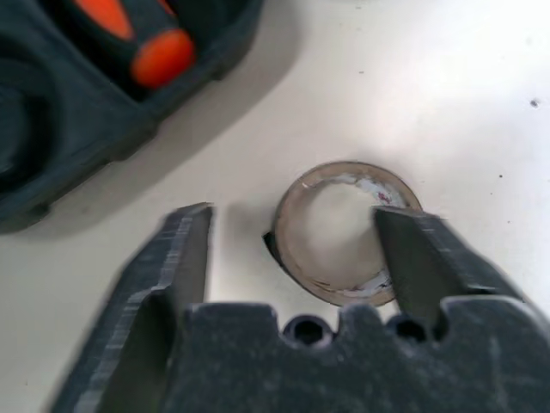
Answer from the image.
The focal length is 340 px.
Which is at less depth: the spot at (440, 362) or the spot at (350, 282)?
The spot at (440, 362), by the look of it.
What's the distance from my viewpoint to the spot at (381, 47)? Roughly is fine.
Its depth is about 13cm.
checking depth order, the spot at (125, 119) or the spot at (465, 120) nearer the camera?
The spot at (125, 119), it seems.
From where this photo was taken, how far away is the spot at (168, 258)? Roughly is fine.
Looks like 7cm.
